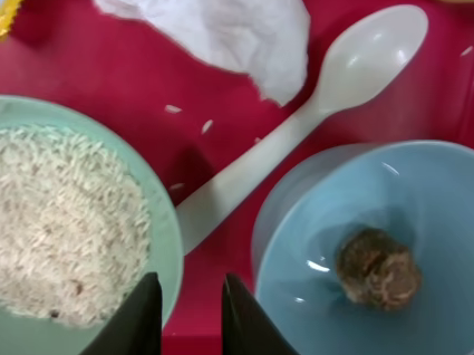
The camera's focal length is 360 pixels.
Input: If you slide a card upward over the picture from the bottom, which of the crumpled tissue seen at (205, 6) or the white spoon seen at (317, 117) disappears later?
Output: The crumpled tissue.
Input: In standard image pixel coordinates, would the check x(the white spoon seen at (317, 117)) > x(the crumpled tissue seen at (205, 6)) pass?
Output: Yes.
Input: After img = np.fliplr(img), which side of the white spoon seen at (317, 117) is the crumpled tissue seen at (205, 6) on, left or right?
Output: Right.
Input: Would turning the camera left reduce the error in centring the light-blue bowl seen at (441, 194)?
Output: No.
